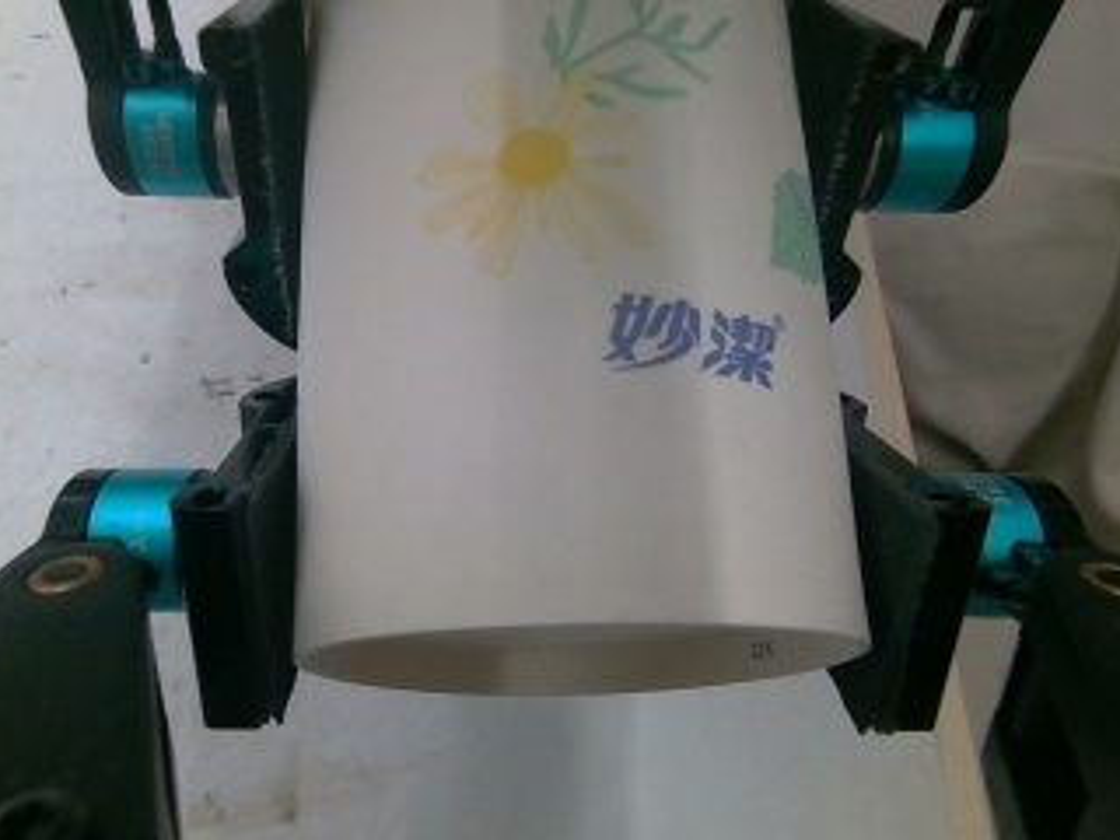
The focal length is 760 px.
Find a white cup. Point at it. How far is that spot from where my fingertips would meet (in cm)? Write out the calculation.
Where the fingertips would meet: pixel (541, 470), depth ≈ 11.4 cm
White cup: pixel (575, 502), depth ≈ 5.4 cm
Ahead = object depth - fingertip depth = 5.4 - 11.4 = -6.0 cm
Right of the fingertips ≈ -0.2 cm
Down from the fingertips ≈ -0.2 cm
Distance = sqrt(ahead^2 + right^2 + down^2) = sqrt((-6.0)^2 + (-0.2)^2 + (-0.2)^2) = 6.0 cm
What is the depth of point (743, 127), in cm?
6.3
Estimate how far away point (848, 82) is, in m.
0.084
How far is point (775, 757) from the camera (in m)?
0.164
